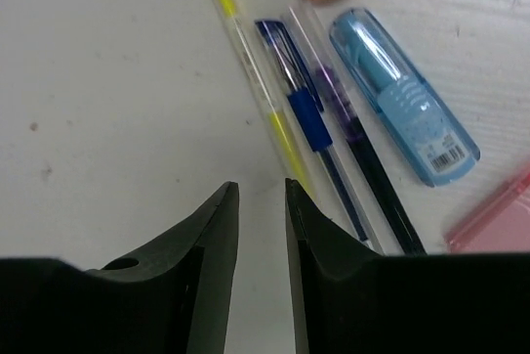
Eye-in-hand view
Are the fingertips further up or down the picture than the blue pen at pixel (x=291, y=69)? down
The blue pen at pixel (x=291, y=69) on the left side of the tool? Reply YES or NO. NO
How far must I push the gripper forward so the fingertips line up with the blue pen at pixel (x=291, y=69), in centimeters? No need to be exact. 6
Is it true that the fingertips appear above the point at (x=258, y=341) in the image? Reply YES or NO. YES
